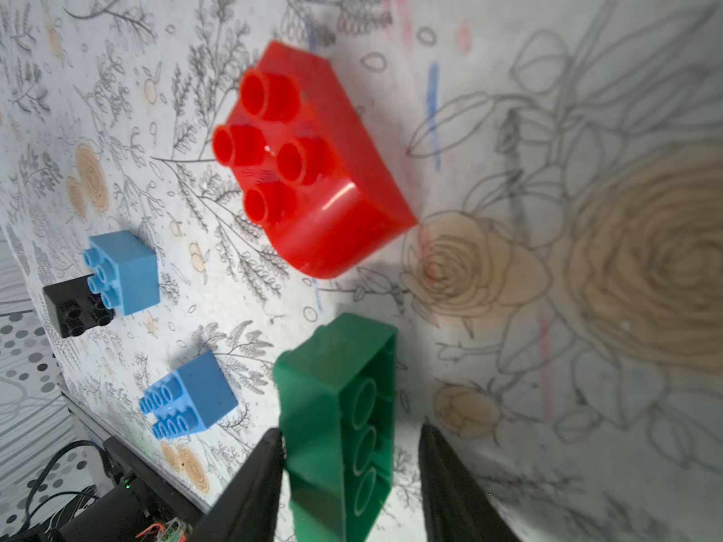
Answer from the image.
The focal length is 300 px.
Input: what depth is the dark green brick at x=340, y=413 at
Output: It's roughly 7.3 cm from the lens.
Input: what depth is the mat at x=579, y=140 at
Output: It's roughly 5.8 cm from the lens.
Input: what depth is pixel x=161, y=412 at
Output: It's roughly 17.0 cm from the lens.
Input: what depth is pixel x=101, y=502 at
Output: It's roughly 26.6 cm from the lens.
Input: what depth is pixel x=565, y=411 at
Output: It's roughly 7.3 cm from the lens.
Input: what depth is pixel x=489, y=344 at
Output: It's roughly 7.8 cm from the lens.
